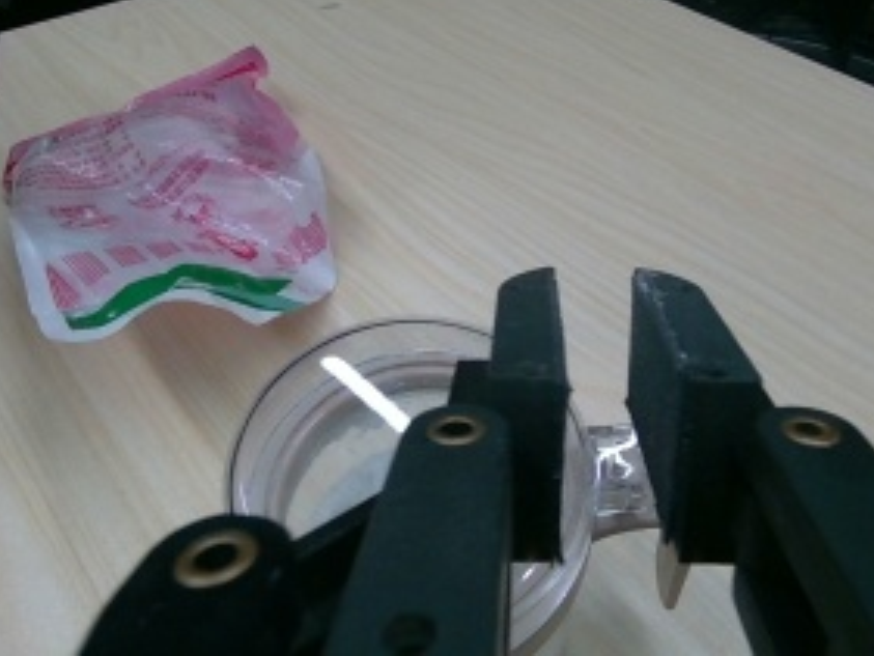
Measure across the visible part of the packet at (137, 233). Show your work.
Real size ≈ 13.0 cm
Edges: (26, 280), (316, 159)
Size in the image = sqrt((316 - 26)^2 + (280 - 159)^2) = 314 px
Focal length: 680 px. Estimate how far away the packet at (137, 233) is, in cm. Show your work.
Depth = focal length * real size / size in the image = 680 * 13.0 / 314 = 28.2 cm
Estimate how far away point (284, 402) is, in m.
0.166
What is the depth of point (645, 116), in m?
0.434
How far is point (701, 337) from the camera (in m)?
0.086
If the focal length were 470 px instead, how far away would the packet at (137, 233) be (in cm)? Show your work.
Depth = focal length * real size / size in the image = 470 * 13.0 / 314 = 19.5 cm
